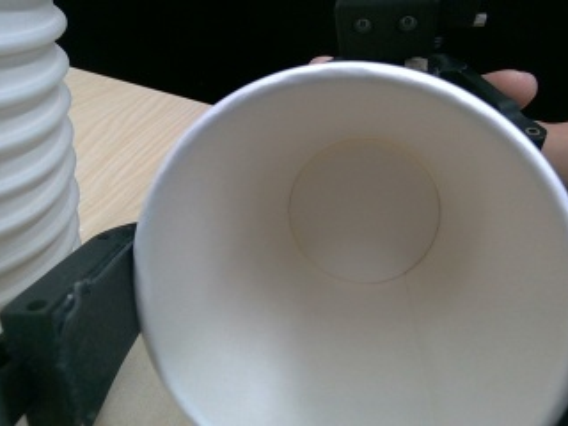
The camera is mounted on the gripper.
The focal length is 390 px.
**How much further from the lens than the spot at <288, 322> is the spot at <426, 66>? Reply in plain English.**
About 6.8 centimeters further away.

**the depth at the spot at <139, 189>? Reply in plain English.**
About 34.2 centimeters.

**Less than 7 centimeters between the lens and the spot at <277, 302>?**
no

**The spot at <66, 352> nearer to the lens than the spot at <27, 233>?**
yes

